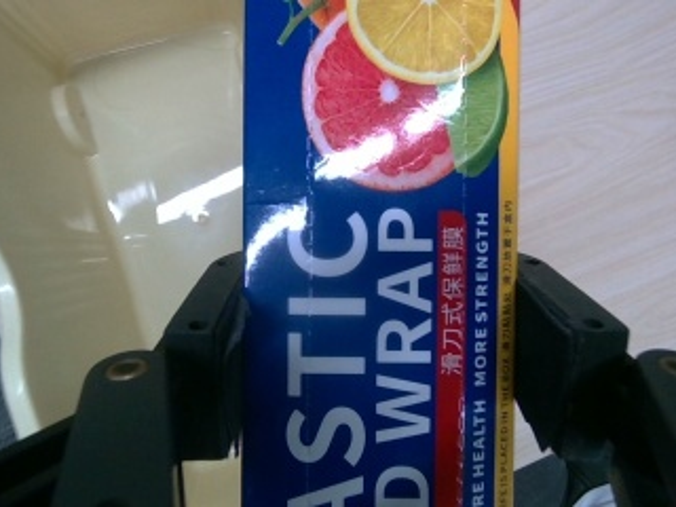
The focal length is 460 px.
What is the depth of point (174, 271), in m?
0.354
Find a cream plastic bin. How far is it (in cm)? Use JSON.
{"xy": [62, 100], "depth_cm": 31.9}
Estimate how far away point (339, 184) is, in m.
0.086
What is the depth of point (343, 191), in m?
0.086
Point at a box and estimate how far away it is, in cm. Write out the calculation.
Location: (381, 79)
Opposite edges: (246, 253), (514, 253)
Apparent size = 514 − 246 = 268 px
Physical size ≈ 5.0 cm
Depth = focal length × physical size / apparent size = 460 × 5.0 / 268 = 8.6 cm
